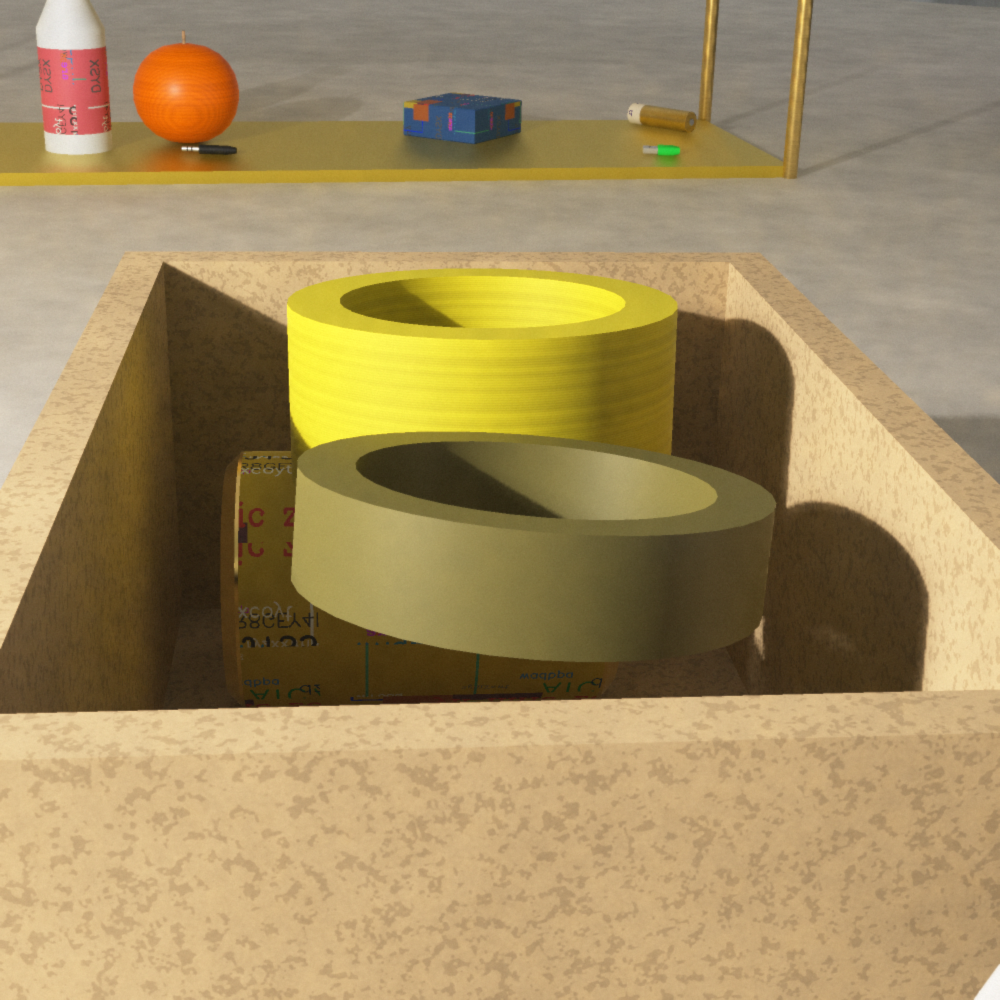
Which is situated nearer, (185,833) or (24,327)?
(185,833)

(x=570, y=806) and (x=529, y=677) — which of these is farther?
(x=529, y=677)

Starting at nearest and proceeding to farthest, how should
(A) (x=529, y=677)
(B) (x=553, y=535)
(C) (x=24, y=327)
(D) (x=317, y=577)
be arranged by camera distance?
(B) (x=553, y=535) → (D) (x=317, y=577) → (A) (x=529, y=677) → (C) (x=24, y=327)

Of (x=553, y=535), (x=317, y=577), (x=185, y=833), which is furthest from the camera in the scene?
(x=317, y=577)

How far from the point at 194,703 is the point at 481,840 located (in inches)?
10.01

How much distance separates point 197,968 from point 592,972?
0.194ft

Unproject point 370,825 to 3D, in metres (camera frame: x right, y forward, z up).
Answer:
(-0.019, 0.230, -0.047)

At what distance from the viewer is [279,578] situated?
0.43 meters

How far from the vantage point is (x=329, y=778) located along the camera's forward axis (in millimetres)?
227

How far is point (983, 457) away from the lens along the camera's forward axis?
69.1cm

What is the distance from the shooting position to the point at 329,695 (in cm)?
44.9

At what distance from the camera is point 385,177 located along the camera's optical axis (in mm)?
1225

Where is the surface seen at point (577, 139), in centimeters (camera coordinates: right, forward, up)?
(6.6, 137.2, 30.8)

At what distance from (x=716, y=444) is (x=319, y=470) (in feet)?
0.74

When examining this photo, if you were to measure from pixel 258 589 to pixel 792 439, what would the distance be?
149 millimetres

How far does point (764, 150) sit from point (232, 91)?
460mm

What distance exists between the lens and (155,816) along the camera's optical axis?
0.743ft

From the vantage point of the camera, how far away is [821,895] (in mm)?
243

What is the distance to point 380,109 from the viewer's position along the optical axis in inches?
61.55

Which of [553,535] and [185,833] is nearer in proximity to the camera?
[185,833]

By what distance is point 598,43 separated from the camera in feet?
7.04

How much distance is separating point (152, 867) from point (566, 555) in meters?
0.10

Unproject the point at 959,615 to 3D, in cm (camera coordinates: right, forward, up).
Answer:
(9.1, 31.7, -2.3)
